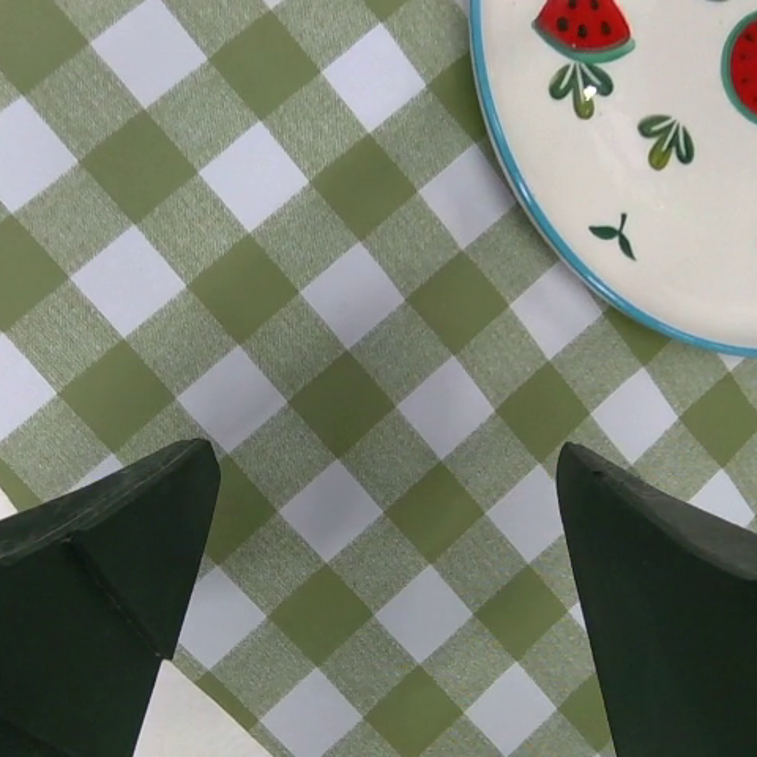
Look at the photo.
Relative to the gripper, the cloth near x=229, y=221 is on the left.
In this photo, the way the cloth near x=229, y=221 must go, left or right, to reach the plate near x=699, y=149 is right.
